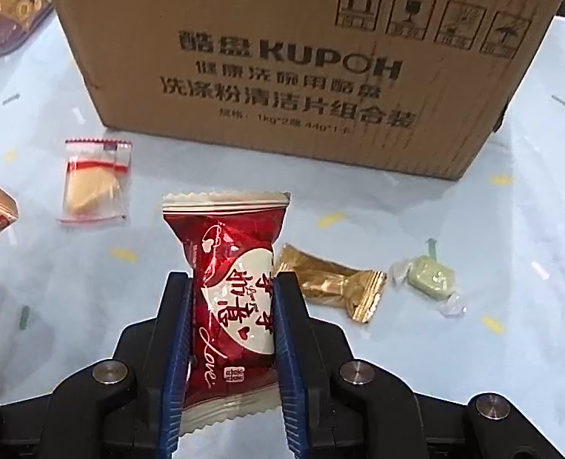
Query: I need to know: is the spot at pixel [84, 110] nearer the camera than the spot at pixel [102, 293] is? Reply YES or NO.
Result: NO.
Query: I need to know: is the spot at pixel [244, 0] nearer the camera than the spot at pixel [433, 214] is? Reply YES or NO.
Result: YES.
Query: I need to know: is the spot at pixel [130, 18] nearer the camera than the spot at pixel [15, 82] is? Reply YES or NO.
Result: YES.
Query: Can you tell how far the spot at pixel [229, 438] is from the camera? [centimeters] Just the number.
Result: 20.7
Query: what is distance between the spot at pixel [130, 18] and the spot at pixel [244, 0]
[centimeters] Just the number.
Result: 5.8
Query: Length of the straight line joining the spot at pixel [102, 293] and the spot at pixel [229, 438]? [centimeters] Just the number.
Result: 10.3
